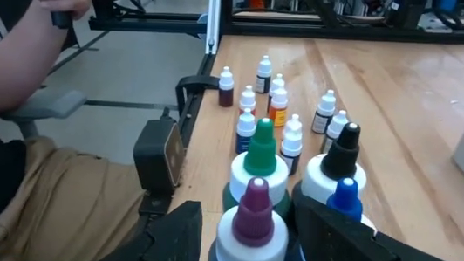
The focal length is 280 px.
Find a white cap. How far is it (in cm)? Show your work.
Pixel: (226, 77)
Edge pixels: (226, 66), (226, 90)
Apparent span = 90 - 66 = 24 px
Actual span ≈ 2.7 cm
Distance = focal length × actual span / apparent span = 280 × 2.7 / 24 = 31.5 cm
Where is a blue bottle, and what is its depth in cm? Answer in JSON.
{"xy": [344, 202], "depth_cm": 10.6}
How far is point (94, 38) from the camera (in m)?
2.902
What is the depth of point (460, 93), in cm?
39.0
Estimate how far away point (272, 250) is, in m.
0.109
